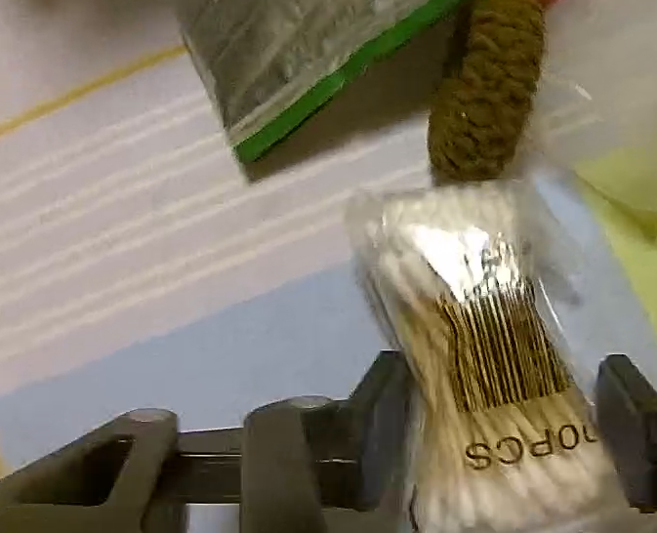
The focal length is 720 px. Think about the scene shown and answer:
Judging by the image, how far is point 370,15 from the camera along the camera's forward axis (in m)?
0.157

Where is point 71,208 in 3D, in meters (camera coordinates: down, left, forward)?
(-0.014, 0.071, 0.192)

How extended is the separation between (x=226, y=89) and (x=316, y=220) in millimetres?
40

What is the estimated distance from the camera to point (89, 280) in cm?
18.7

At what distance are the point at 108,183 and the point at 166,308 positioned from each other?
0.038m

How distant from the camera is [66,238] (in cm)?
19.0

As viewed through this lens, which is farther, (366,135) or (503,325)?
(366,135)

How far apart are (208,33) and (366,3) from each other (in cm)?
4.7

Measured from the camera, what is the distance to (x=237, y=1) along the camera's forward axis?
6.82 inches

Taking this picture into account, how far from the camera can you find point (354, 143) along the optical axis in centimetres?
18.5

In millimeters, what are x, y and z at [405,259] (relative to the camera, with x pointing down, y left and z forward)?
(-1, -14, 135)

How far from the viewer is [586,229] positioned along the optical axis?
0.572 feet

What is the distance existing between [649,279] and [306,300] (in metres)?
0.085

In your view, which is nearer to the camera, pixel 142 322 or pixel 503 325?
pixel 503 325

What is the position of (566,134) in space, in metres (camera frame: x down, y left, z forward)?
(-0.034, -0.061, 0.179)

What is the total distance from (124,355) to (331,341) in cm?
5.4

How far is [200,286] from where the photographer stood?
0.183m

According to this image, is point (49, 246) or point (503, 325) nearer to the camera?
point (503, 325)

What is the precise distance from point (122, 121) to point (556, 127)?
11.7 centimetres

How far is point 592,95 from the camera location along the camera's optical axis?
0.586 ft

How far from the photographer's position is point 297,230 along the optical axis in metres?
0.183
